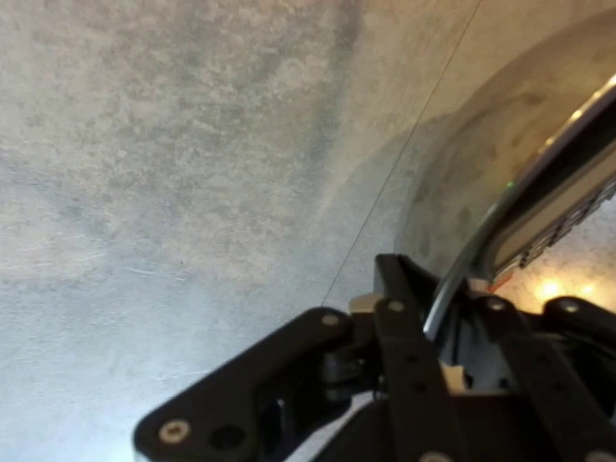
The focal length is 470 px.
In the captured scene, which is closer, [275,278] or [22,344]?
[22,344]

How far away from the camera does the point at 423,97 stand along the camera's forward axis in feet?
0.800

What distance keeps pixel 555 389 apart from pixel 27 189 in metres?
0.194

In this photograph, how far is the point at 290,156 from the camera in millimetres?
229

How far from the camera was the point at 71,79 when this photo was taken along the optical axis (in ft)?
0.587

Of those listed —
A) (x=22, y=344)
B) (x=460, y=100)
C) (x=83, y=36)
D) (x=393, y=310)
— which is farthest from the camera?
(x=460, y=100)

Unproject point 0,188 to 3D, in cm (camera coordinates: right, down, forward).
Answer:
(-11.9, -1.7, 18.6)

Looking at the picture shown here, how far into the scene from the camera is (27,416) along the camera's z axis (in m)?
0.237

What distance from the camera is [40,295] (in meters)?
0.211

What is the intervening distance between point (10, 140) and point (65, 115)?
0.071 ft

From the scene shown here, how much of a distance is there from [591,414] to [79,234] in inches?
7.75

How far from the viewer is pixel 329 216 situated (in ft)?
0.836

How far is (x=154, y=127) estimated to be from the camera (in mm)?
198

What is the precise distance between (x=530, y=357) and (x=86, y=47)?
17.7 centimetres

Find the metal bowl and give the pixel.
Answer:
[508, 144]

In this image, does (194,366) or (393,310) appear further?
(194,366)

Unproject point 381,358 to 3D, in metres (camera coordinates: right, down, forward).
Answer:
(0.016, 0.027, 0.099)

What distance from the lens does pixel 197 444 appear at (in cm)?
8.3
